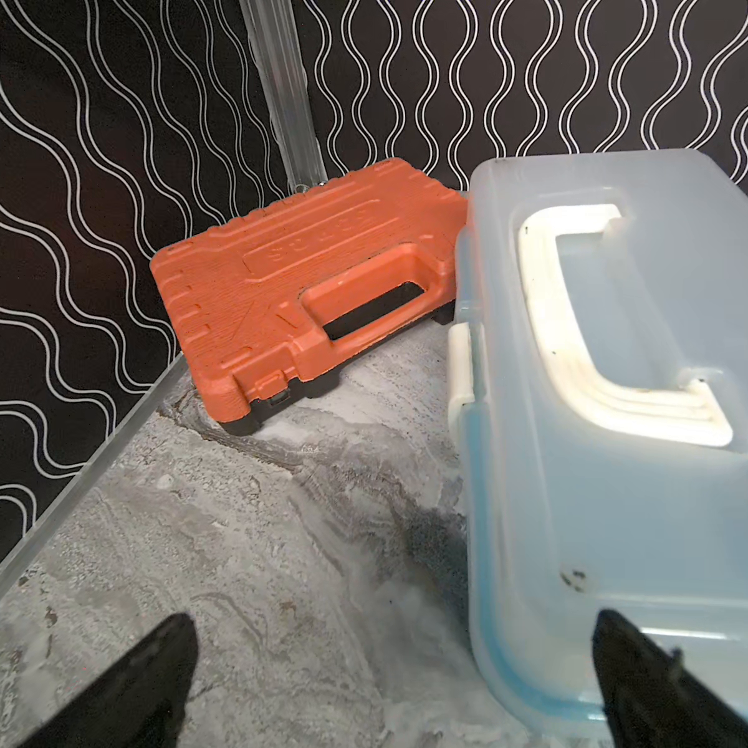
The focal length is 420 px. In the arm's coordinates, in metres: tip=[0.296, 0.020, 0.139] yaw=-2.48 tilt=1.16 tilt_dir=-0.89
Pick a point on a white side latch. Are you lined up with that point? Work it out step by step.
White side latch: pixel (461, 366)
Where the gripper would land if lowered vertically: (415, 663)
Gap right in the picture ≈ 0.026 m
Gap up in the picture ≈ 0.091 m
Picture right, in the arm's axes = (cos(yaw), sin(yaw)) = (cos(-2.48), sin(-2.48)) = (-0.789, -0.614)
Picture up, in the arm's axes = (-sin(yaw), cos(yaw)) = (0.614, -0.789)
Move = gap right × picture right + gap up × picture up = 0.026 × (-0.789, -0.614) + 0.091 × (0.614, -0.789) = (0.035, -0.088) m
New position = tip + move = (0.296, 0.020) + (0.035, -0.088) = (0.331, -0.068) m
Length of the move = √(0.035² + (-0.088)²) = 0.095 m
Lined up (within 0.02 m)? 0.095 ≥ 0.02, so no
